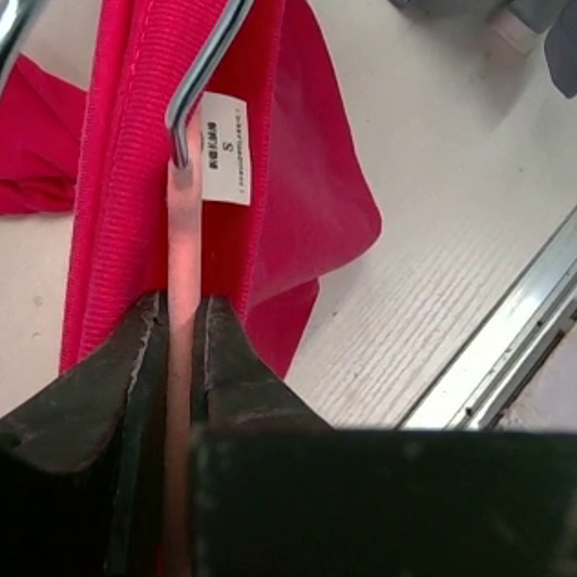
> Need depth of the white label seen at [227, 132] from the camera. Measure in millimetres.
Approx. 151 millimetres.
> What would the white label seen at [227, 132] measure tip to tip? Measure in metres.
Approx. 0.023 metres.
